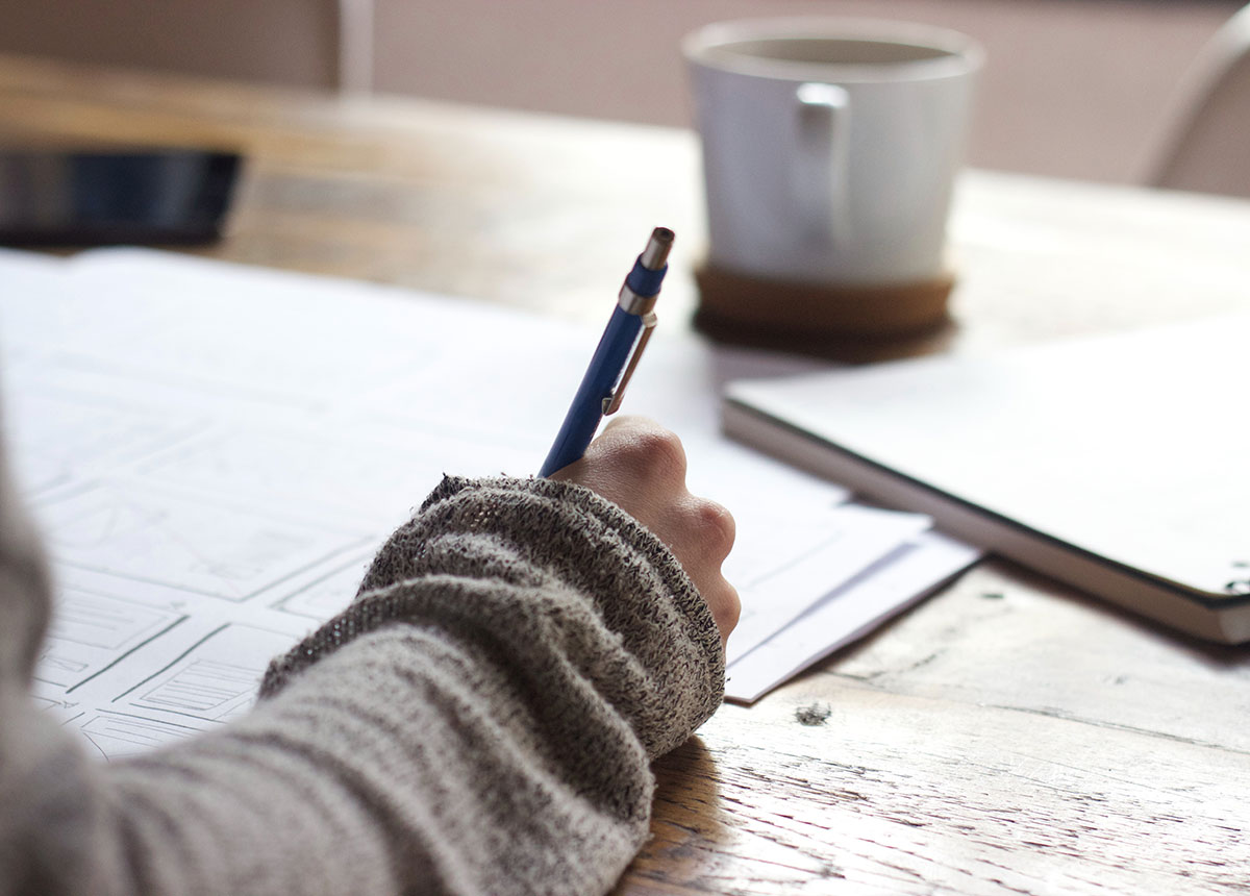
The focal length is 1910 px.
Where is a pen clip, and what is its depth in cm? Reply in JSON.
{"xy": [629, 368], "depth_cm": 43.9}
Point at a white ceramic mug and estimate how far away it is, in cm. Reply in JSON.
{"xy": [830, 144], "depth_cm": 61.4}
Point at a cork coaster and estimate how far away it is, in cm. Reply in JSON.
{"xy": [817, 310], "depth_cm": 65.4}
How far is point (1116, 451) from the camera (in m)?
0.530
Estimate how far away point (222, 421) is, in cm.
57.1
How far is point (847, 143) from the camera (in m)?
0.627
